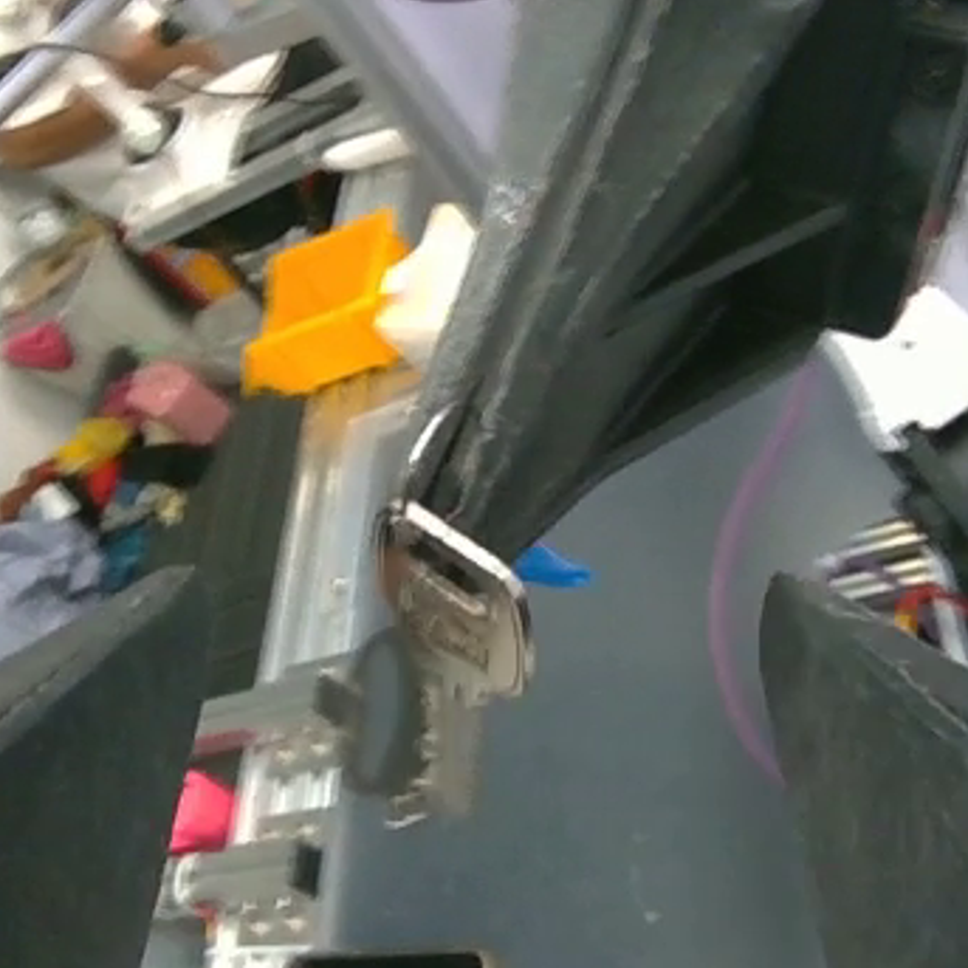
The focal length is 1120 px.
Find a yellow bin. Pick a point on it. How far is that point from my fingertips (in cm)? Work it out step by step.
Where the fingertips would meet: at (483, 593), depth ~ 14.9 cm
Yellow bin: at (320, 337), depth ~ 97.9 cm
Forward = object depth - fingertip depth = 97.9 - 14.9 = 83.0 cm
Right of the fingertips ~ -15.9 cm
Down from the fingertips ~ -12.1 cm
Straight-line distance = sqrt(forward**2 + right**2 + down**2) = sqrt(83.0**2 + (-15.9)**2 + (-12.1)**2) = 85.4 cm
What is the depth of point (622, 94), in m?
0.133
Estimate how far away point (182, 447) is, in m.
2.611
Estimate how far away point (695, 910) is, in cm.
59.0
